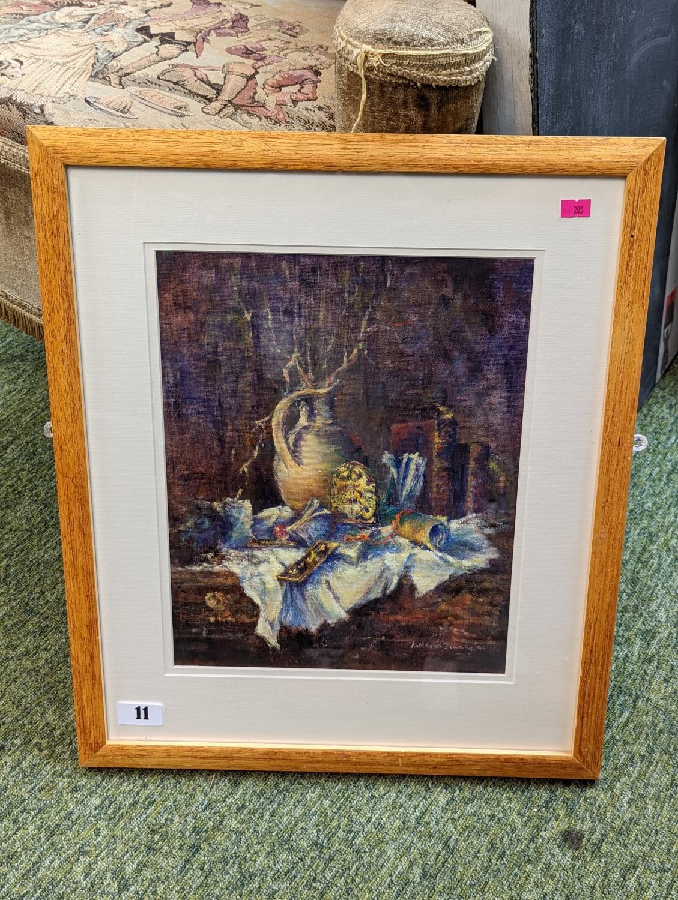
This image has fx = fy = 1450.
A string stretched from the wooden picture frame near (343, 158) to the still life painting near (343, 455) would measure 0.3 meters.
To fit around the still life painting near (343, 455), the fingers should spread 0.3 meters.
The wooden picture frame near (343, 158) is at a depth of 1.2 meters.
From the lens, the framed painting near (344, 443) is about 1.3 meters away.
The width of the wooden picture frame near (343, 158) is 0.5 meters.
